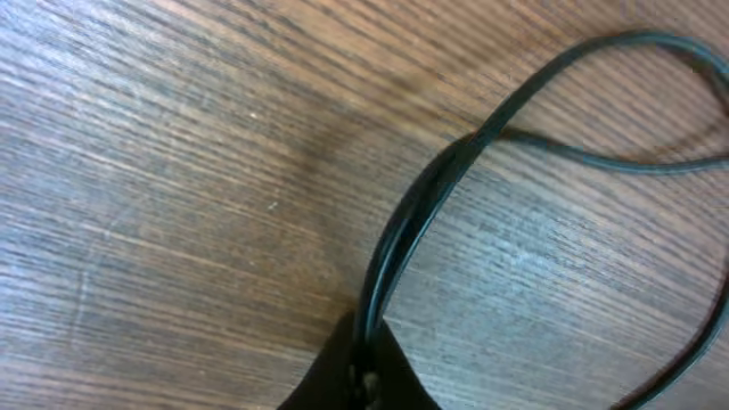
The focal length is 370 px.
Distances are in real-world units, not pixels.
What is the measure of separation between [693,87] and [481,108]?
0.070 metres

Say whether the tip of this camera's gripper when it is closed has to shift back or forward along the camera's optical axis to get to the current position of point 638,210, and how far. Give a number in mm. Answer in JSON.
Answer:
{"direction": "forward", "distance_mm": 18}

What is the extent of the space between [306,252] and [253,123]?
3.2 centimetres

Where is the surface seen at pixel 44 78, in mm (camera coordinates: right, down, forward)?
(-61, -24, 69)

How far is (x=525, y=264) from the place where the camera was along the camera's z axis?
0.107 m

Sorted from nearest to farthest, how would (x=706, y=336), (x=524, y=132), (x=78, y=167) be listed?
1. (x=78, y=167)
2. (x=524, y=132)
3. (x=706, y=336)

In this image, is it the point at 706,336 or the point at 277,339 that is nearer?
the point at 277,339

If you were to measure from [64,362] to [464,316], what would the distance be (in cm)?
9.8

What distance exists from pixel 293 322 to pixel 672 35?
12.9 cm

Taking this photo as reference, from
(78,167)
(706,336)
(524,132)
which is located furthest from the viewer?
(706,336)

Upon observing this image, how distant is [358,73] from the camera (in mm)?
84

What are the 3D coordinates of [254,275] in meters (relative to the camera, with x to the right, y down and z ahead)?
(-0.026, 0.016, 0.088)

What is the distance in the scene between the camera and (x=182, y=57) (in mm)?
74

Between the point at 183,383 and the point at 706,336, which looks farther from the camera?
the point at 706,336

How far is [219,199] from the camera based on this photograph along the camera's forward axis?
8.2 centimetres

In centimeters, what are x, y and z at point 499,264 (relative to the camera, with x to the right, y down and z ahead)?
(3.8, 1.7, 10.4)

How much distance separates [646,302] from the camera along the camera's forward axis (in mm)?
123

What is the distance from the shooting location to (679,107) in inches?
4.25

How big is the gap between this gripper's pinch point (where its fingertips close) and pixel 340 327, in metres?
0.013

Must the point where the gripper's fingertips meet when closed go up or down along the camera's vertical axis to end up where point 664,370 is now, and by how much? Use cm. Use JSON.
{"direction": "down", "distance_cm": 2.6}

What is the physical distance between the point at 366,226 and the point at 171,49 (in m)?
0.057

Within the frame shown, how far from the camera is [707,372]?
13.9cm

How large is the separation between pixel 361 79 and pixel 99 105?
0.177ft

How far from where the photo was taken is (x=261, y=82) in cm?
7.9

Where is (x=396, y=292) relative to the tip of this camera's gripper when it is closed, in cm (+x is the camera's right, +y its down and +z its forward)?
(0.9, -1.1, 0.3)

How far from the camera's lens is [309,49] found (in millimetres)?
80

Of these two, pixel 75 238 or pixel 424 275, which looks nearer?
pixel 75 238
